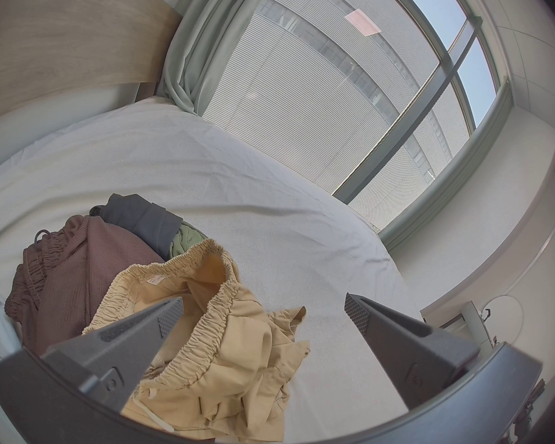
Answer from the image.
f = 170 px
<question>Next: the surface at (119, 279) or the surface at (308, 152), which is closer to the camera?</question>
<answer>surface at (119, 279)</answer>
<question>Give me the range from the camera to the surface at (273, 85). (Unit: cm) Leave out the unit.</question>
<answer>91.8</answer>
<question>Measured from the camera, is the surface at (223, 134) farther than the surface at (190, 155)?</question>
<answer>Yes.</answer>
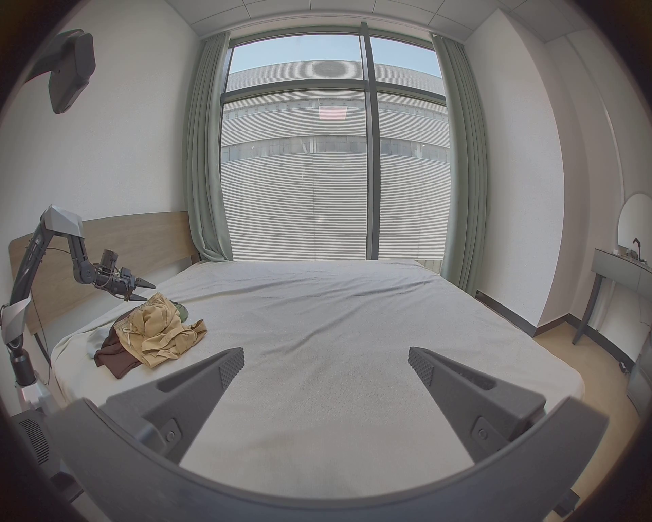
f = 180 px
<question>Next: the surface at (224, 301) or the surface at (350, 218), which is closer to the camera?</question>
<answer>surface at (224, 301)</answer>
<question>Give me the range from the camera to the surface at (320, 241). (Unit: cm) Leave out the unit.</question>
<answer>159.6</answer>
<question>Measured from the camera, is the surface at (349, 150) farther than the surface at (345, 329)?</question>
<answer>Yes.</answer>
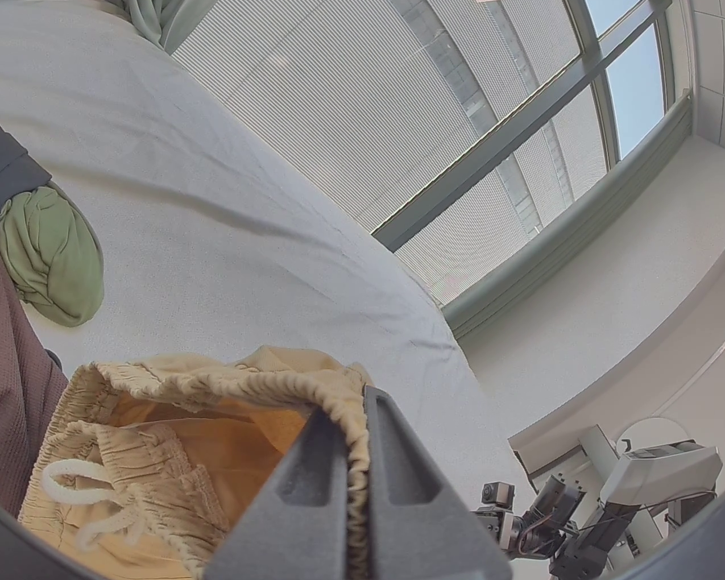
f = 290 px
<question>Next: the surface at (399, 247) or the surface at (266, 211), which is closer to the camera?</question>
<answer>surface at (266, 211)</answer>
<question>Give me the range from the camera to the surface at (170, 59). (Unit: cm) Leave out the unit.</question>
<answer>65.7</answer>
<question>Measured from the camera, is the surface at (563, 368) farther than the surface at (368, 257)?</question>
<answer>Yes.</answer>
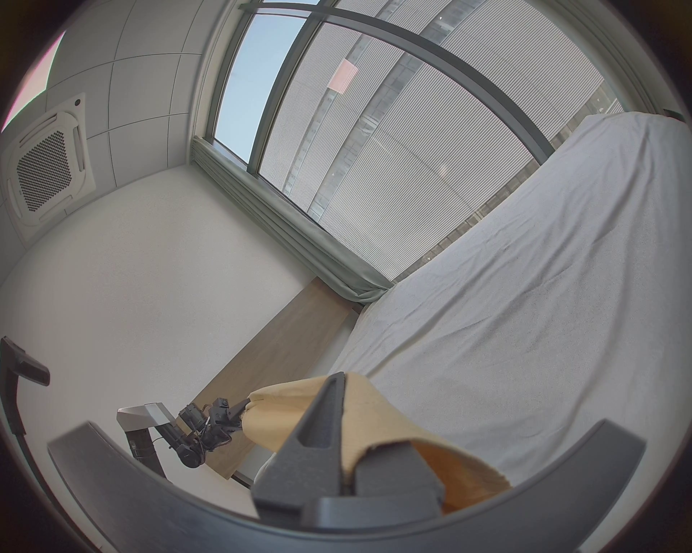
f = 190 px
<question>Next: the surface at (276, 378) or the surface at (207, 273), which is closer to the camera?</question>
<answer>surface at (276, 378)</answer>
<question>Give me the range from the camera to the surface at (386, 226). (Unit: cm) Leave out the unit.</question>
<answer>127.0</answer>
<question>Measured from the camera, is the surface at (404, 263) farther than the surface at (423, 347)?</question>
<answer>Yes.</answer>
